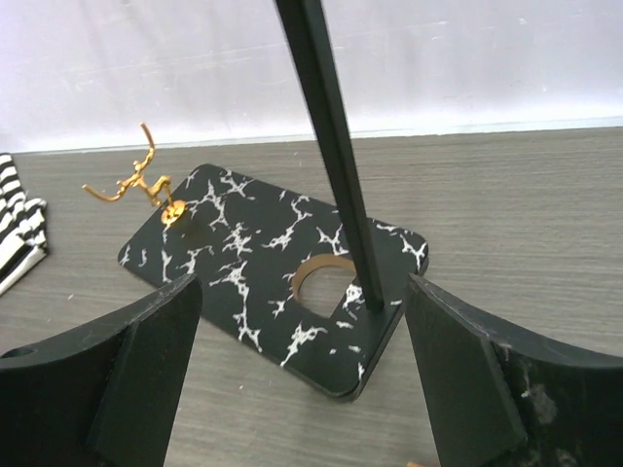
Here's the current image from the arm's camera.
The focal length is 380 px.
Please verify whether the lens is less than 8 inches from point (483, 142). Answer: no
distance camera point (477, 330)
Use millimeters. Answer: 88 millimeters
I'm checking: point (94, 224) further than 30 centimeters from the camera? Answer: yes
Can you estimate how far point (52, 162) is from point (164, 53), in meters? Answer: 0.261 meters
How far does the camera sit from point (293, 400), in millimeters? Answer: 269 millimeters
